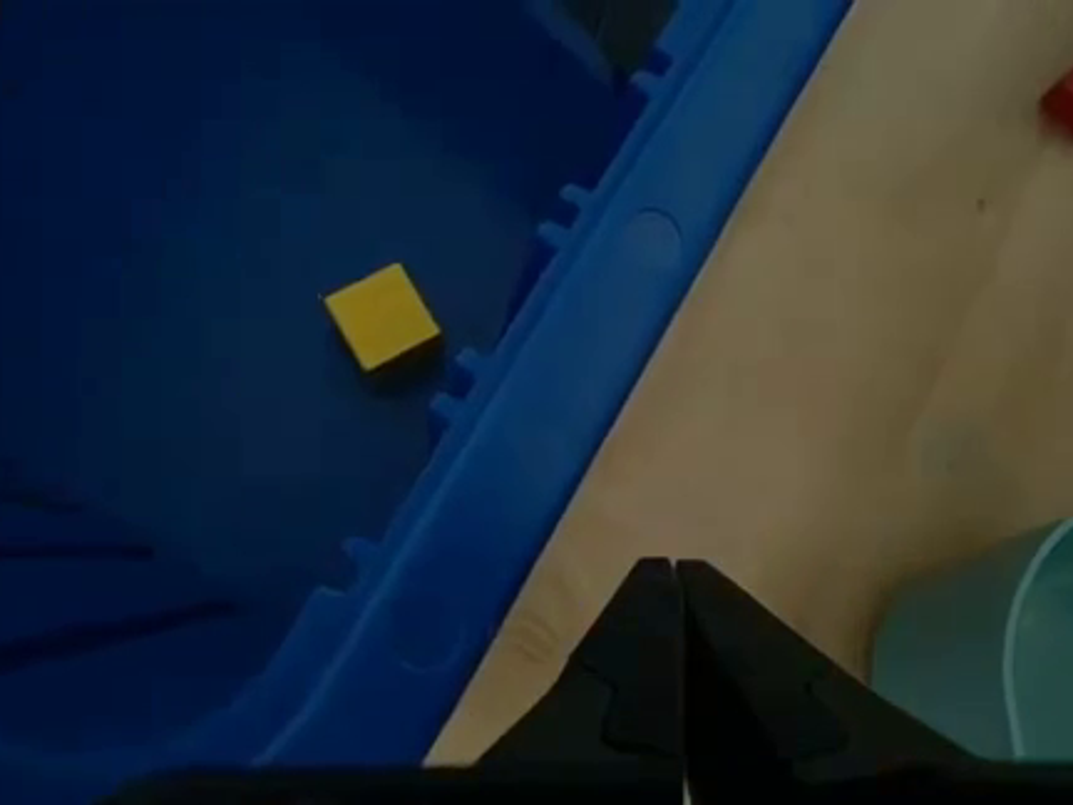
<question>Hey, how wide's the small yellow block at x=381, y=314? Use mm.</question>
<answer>~31 mm.</answer>
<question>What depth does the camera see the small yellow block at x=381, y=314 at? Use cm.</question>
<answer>~28.5 cm.</answer>
